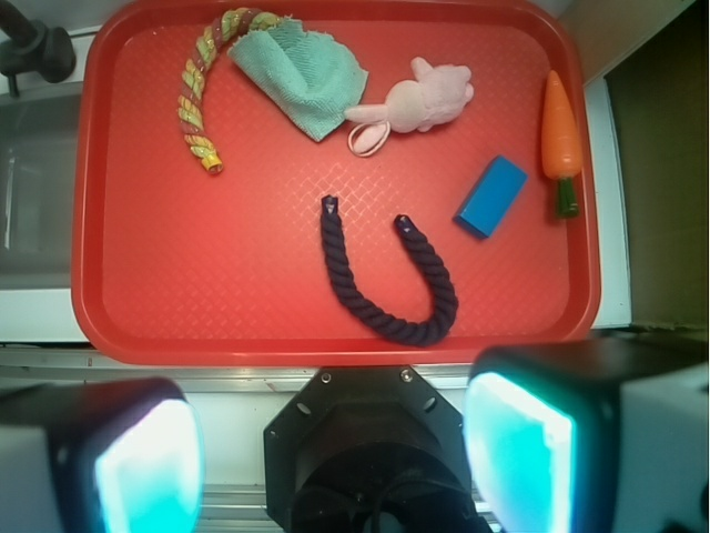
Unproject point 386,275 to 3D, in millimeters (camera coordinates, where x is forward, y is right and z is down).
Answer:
(287, 39, 3)

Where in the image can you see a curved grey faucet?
(32, 44)

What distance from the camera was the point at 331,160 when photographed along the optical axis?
0.291 metres

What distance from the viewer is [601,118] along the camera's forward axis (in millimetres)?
304

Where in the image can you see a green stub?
(567, 200)

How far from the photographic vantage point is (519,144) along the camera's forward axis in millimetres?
296

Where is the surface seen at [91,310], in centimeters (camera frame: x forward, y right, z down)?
(27.3, -18.9, 3.0)

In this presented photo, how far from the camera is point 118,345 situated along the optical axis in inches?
10.64

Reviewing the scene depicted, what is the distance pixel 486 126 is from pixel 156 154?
0.888 feet

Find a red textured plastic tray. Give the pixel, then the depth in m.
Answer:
(168,278), 0.285 m

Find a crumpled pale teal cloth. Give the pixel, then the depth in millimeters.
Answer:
[305, 69], 269 millimeters

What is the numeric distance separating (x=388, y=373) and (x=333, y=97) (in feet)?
0.681

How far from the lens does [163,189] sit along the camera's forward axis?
289 mm

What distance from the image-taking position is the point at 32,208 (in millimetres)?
289

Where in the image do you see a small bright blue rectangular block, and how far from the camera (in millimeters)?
[493, 195], 277 millimeters

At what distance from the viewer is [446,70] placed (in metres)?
0.262

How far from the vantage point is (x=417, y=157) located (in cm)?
29.3

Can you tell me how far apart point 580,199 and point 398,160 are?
148 mm

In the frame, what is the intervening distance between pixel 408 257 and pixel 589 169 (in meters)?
0.161
